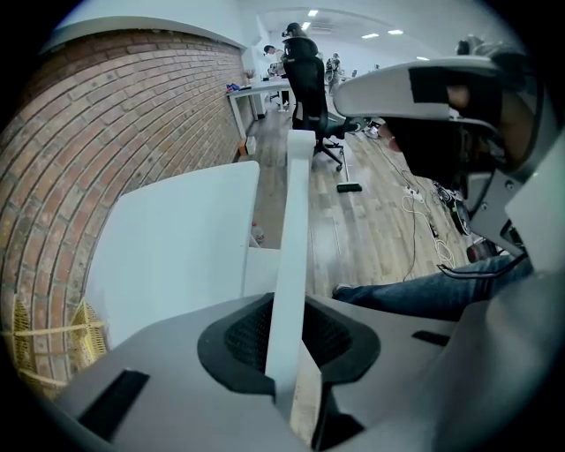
what depth is the point at (392,197) at
[inches] Answer in JSON.
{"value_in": 44.6}

In this picture, how far from the camera is the point at (228,181), in inches? Answer in JSON.
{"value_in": 9.9}

What's the distance from my viewpoint to the point at (316,124), in inches? Answer in JSON.
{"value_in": 38.0}

Tell me how far into the scene the point at (175,313) sits, measured from the camera. [inches] Answer in JSON.
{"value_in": 5.6}

Range to the point at (220,163), in inches? Answer in JSON.
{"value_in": 45.9}

